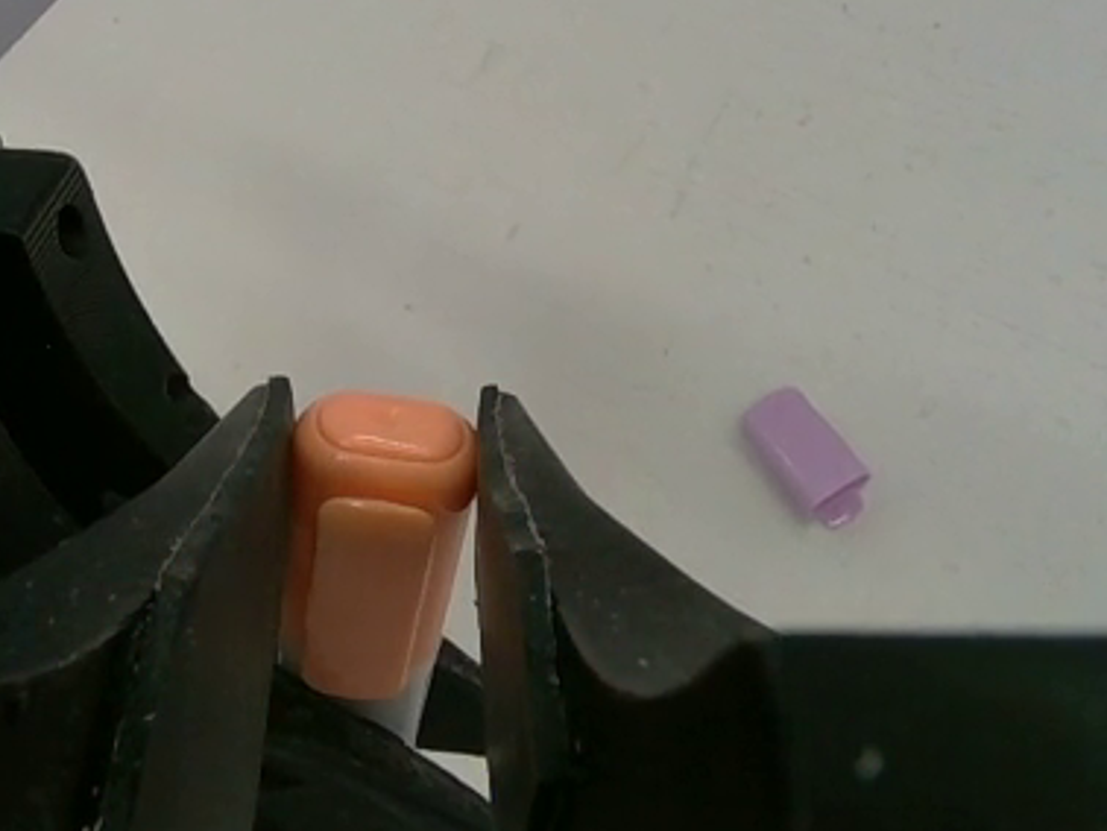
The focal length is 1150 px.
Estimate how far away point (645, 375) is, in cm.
40.7
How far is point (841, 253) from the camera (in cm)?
40.8
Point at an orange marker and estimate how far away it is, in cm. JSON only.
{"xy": [385, 469], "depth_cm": 13.2}
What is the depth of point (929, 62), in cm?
43.6
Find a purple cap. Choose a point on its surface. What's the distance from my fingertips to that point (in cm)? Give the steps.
Where the fingertips would meet: pixel (385, 423), depth ≈ 14.9 cm
Purple cap: pixel (806, 455), depth ≈ 35.9 cm
Forward = object depth − fingertip depth = 35.9 − 14.9 = 21.0 cm
Right of the fingertips ≈ 12.3 cm
Down from the fingertips ≈ 3.4 cm
Total distance = √(forward² + right² + down²) = √(21.0² + 12.3² + 3.4²) = 24.6 cm
